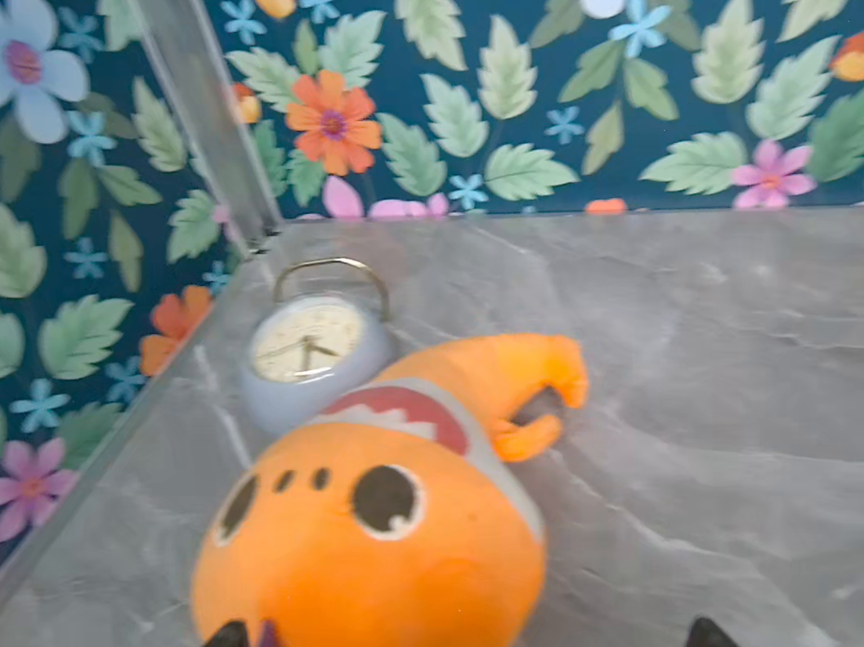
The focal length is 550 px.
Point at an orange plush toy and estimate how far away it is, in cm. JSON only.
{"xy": [375, 551], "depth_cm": 15.5}
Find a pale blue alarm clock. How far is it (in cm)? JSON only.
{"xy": [320, 347], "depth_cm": 31.4}
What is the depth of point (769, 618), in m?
0.23
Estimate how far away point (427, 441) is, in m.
0.18
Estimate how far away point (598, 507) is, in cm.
27.0
